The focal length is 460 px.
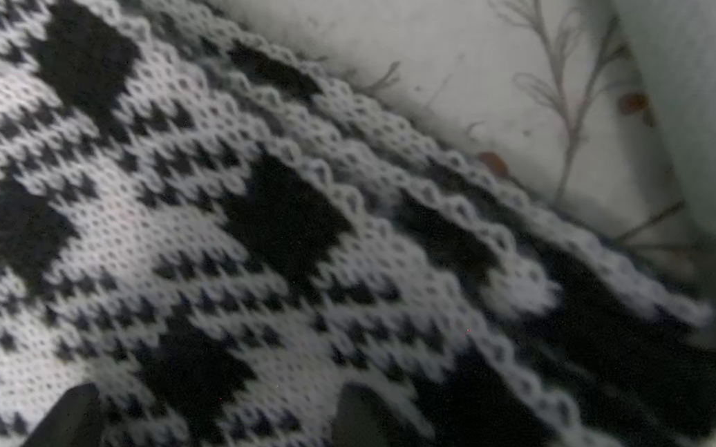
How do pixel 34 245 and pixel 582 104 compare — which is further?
pixel 582 104

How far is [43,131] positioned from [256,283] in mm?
52

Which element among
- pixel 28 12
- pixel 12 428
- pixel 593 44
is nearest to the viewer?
pixel 28 12

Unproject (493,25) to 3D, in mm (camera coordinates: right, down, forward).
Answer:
(31, -45, 119)

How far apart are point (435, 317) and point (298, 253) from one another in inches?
1.04

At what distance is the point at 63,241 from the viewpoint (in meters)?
0.087

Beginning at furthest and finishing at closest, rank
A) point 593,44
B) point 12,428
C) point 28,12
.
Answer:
1. point 593,44
2. point 12,428
3. point 28,12

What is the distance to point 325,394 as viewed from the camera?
9.9cm

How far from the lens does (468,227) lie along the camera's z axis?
0.323 ft

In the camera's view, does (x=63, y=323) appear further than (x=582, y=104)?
No

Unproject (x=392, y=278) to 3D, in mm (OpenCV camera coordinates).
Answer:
(5, 9, 92)

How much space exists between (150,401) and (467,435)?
62 millimetres

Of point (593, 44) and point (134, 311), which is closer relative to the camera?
point (134, 311)

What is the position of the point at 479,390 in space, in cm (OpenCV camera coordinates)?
(2.0, 2.7, 9.8)

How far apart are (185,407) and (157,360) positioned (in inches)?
0.43

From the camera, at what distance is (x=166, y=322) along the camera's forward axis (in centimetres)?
9.4

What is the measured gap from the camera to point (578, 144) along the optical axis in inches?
4.94

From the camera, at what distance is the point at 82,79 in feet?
0.257

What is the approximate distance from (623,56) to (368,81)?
55 mm

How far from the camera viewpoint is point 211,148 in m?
0.084

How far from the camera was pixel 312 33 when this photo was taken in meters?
0.119

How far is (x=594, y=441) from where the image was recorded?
0.097 m

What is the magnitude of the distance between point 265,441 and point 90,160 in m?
0.064
